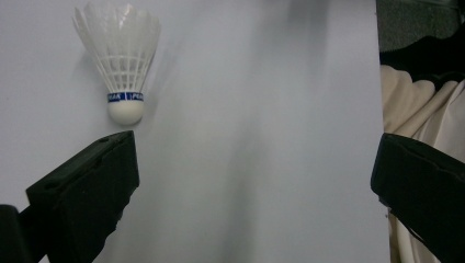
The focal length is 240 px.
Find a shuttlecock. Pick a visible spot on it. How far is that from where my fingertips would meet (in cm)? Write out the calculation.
Where the fingertips would meet: at (253, 135), depth ≈ 11.2 cm
Shuttlecock: at (121, 60), depth ≈ 16.9 cm
Forward = object depth − fingertip depth = 16.9 − 11.2 = 5.7 cm
Right of the fingertips ≈ -8.9 cm
Down from the fingertips ≈ -5.3 cm
Total distance = √(forward² + right² + down²) = √(5.7² + (-8.9)² + (-5.3)²) = 11.8 cm
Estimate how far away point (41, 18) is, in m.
0.217
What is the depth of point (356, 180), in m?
0.194
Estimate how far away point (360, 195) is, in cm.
19.1
